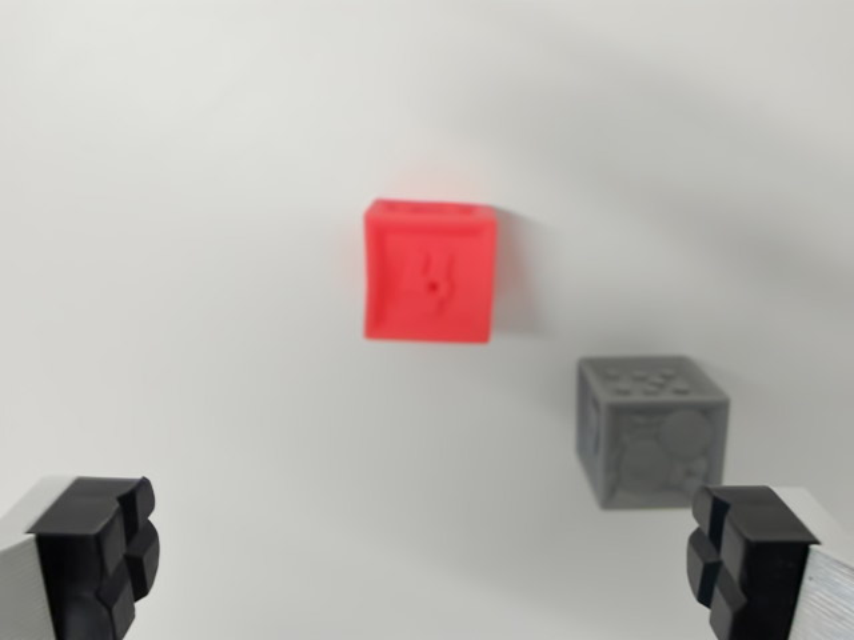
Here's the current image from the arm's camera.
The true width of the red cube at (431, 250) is 5.2 cm.
